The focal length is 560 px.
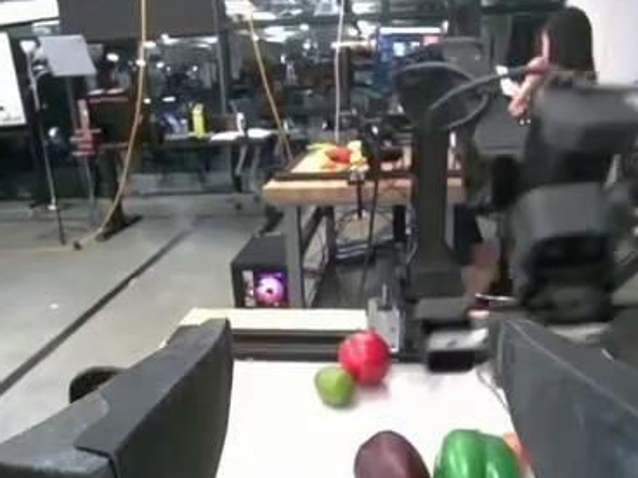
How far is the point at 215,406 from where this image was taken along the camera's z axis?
0.302ft

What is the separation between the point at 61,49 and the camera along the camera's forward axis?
395.5 cm

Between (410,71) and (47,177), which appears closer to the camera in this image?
(410,71)

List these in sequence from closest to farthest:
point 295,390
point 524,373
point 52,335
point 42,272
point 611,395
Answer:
1. point 611,395
2. point 524,373
3. point 295,390
4. point 52,335
5. point 42,272

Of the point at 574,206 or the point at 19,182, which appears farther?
the point at 19,182

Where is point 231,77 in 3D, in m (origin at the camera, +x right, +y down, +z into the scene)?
(-0.711, -1.313, 4.573)

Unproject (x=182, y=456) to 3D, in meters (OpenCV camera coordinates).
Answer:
(-0.019, 0.030, 0.077)

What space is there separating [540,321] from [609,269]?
5.2 centimetres

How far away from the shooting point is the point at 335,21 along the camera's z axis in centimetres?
458.2

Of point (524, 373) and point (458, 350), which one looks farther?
point (458, 350)

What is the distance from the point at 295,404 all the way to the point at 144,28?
4433 mm

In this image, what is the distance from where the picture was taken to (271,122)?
3885 millimetres

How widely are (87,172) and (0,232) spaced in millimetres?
866

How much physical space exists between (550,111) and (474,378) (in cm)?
45.9

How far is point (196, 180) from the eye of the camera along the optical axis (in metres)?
4.87

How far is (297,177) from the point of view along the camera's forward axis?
2172 millimetres

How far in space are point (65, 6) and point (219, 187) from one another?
6.198ft

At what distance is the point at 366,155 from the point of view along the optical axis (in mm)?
2132

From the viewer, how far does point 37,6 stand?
4542mm

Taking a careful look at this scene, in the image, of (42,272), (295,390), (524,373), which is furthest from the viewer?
(42,272)

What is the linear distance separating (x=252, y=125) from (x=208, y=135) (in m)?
0.31

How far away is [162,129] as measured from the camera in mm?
3863

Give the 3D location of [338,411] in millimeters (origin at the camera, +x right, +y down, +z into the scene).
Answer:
(24, 212, 687)
